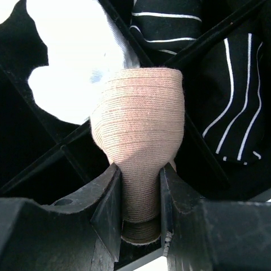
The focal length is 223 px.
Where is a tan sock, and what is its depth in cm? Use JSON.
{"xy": [137, 124], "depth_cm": 11.6}
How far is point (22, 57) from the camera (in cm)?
15.5
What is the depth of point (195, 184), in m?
0.156
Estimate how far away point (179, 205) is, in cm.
7.0
